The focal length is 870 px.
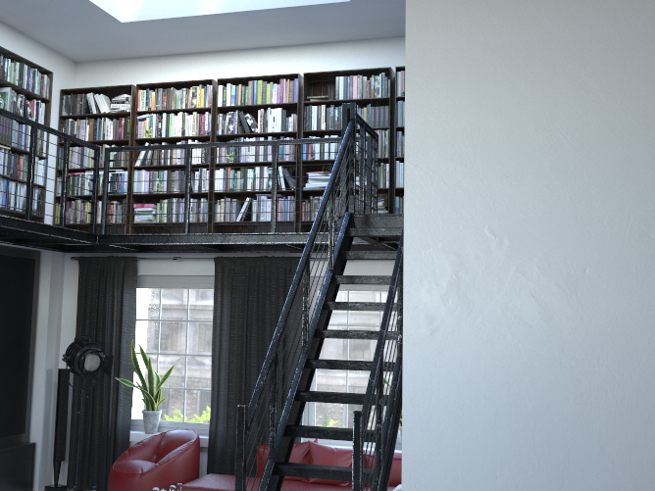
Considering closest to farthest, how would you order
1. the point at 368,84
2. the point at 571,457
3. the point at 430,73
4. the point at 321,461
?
the point at 571,457, the point at 430,73, the point at 321,461, the point at 368,84

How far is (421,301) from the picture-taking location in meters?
3.49

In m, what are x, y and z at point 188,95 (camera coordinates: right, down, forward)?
(-1.40, -1.52, 8.68)

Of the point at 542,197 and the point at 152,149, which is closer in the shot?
the point at 542,197

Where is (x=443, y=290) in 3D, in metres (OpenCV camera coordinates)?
(0.46, 0.18, 3.47)

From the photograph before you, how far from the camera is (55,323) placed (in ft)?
29.5

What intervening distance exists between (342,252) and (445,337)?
2474 millimetres

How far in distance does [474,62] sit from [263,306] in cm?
523

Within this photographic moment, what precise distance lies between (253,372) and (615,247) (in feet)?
18.0

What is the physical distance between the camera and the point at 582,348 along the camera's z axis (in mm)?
3318

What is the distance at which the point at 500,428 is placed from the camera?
337cm

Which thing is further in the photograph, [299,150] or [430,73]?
[299,150]

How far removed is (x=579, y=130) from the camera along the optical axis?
339 centimetres

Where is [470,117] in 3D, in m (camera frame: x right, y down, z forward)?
(0.57, -0.52, 3.51)

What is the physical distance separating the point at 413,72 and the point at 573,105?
65cm

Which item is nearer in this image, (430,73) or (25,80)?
(430,73)

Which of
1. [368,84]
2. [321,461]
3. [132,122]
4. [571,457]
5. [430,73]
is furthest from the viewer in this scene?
[132,122]

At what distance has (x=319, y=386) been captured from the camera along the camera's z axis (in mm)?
8461

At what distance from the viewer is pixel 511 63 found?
348 centimetres

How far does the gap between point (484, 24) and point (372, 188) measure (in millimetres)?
4546

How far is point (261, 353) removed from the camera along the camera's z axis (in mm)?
8412

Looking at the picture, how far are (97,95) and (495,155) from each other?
21.0 ft

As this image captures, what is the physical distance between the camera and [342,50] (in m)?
8.56
